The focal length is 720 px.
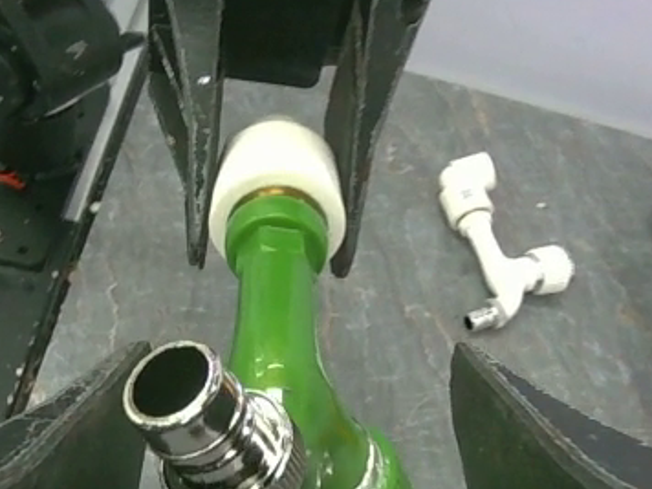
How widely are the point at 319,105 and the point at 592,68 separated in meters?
0.347

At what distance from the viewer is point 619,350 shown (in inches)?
22.72

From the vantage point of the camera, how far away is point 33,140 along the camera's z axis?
0.479 meters

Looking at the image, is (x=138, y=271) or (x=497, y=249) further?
(x=497, y=249)

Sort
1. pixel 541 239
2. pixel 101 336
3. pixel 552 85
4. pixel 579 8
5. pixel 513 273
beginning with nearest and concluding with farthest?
pixel 101 336, pixel 513 273, pixel 541 239, pixel 579 8, pixel 552 85

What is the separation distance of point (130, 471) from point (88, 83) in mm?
370

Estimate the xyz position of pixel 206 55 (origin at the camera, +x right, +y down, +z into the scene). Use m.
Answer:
(-0.033, -0.052, 0.199)

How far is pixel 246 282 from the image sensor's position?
6.60 inches

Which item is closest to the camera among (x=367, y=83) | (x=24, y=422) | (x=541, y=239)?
(x=24, y=422)

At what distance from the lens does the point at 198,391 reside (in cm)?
10.4

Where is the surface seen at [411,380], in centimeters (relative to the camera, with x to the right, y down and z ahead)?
(6.0, 9.6, 50.4)

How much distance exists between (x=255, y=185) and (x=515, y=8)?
657 mm

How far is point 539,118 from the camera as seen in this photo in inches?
29.64

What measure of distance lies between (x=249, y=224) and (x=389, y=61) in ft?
0.216

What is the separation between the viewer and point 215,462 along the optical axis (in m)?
0.106

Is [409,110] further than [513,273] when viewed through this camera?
Yes

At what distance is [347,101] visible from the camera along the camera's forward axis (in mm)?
218

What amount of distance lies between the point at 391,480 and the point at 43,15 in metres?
0.368

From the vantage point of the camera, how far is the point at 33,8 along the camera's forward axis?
16.37 inches

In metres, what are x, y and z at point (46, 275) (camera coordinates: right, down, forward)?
(-0.187, 0.021, 0.474)

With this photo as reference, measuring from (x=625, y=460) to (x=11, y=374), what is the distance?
410 mm

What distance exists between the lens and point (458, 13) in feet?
2.535

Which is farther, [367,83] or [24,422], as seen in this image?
[367,83]
